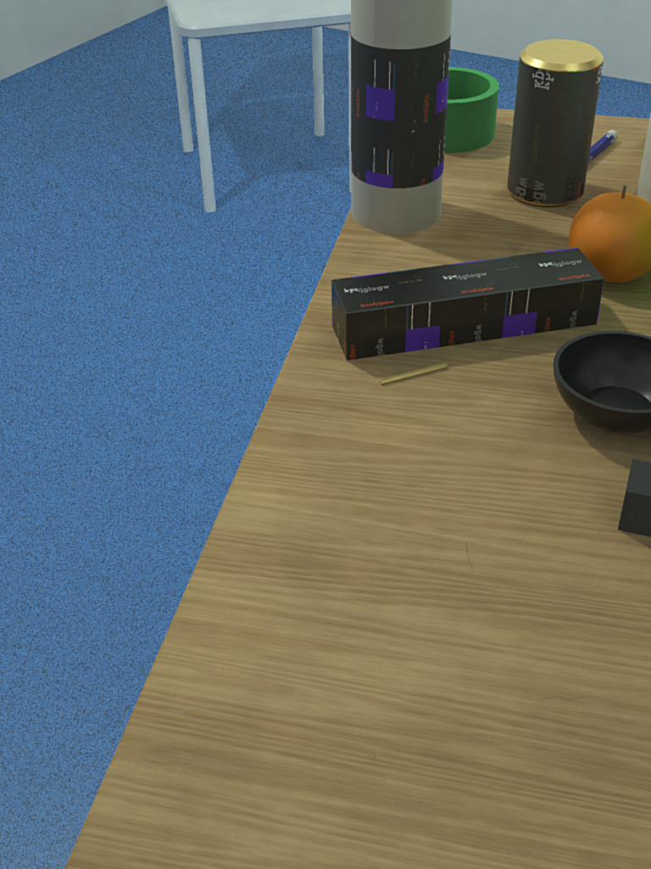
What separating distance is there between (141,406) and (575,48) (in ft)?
4.37

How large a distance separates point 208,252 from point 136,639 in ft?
3.87

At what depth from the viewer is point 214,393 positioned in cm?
205.4

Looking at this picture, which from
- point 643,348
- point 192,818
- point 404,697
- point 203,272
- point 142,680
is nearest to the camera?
point 192,818

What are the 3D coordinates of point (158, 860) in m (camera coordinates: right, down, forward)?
(-0.070, 0.178, 0.439)

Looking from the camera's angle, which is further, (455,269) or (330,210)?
(330,210)

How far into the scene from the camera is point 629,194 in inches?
30.38

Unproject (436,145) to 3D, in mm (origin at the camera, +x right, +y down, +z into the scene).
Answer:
(87, -228, 828)

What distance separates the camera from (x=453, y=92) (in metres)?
1.03

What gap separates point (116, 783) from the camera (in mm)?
468

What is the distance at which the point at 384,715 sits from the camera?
0.49 m

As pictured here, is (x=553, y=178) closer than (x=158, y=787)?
No

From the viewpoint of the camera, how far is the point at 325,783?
466mm

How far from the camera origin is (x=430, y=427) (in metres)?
0.66

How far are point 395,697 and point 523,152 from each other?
0.53m

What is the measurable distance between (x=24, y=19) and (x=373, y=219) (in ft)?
9.81

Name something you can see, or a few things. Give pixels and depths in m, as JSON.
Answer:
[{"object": "box", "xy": [464, 302], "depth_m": 0.712}]

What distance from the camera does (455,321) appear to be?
0.72 meters
